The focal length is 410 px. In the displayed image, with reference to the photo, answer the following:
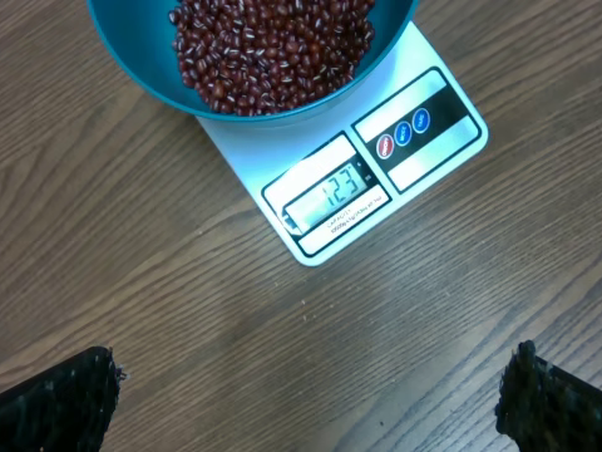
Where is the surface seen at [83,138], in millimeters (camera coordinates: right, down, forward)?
(-161, -65, 307)

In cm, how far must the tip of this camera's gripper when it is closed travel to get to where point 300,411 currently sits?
20.5

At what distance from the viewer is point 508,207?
0.890 ft

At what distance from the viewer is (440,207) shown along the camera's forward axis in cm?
27.6

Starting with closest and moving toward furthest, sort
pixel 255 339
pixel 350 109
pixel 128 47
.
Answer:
pixel 128 47 → pixel 350 109 → pixel 255 339

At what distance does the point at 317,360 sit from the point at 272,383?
0.115ft

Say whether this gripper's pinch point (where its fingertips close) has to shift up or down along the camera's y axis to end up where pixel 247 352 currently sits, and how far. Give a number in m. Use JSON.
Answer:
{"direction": "down", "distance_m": 0.053}

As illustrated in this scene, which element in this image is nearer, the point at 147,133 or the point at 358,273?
the point at 358,273

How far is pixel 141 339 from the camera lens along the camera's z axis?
29.3 cm

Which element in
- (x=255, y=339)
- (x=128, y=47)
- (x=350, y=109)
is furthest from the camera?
(x=255, y=339)

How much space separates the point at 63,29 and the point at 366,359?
0.33 m

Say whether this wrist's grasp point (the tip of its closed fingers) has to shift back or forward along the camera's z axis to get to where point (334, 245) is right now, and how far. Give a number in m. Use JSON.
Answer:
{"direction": "forward", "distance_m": 0.172}

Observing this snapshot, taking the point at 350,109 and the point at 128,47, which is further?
the point at 350,109

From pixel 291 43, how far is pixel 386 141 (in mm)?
84

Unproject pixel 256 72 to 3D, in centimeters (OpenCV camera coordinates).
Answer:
(-2.6, -8.9, 23.7)

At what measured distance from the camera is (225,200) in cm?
29.2

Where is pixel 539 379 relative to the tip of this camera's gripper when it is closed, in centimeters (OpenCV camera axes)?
(4.6, -0.3, -1.5)

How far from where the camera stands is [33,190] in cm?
30.9

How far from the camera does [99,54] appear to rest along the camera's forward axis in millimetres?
310

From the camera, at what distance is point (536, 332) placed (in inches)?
10.42

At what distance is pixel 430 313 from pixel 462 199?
81mm

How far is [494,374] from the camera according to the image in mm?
266

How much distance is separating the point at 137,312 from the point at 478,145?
0.26 m

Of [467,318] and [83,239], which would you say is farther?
[83,239]

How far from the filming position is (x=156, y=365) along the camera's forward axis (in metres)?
0.29

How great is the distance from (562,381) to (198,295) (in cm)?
24.8

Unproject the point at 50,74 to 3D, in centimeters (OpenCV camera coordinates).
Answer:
(-18.9, -11.4, 31.3)
